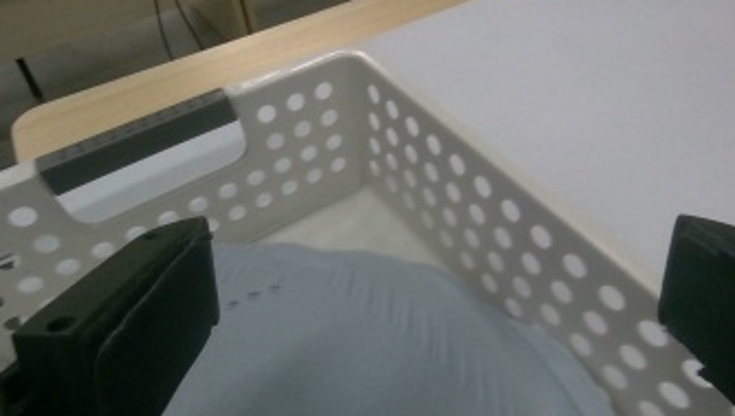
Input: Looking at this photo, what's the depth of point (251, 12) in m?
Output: about 1.449m
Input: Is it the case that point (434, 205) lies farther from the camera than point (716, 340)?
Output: yes
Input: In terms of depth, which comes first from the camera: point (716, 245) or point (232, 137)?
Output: point (716, 245)
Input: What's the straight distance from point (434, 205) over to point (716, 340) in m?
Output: about 0.148m
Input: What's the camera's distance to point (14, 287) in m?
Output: about 0.202m
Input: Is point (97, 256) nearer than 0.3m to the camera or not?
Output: yes
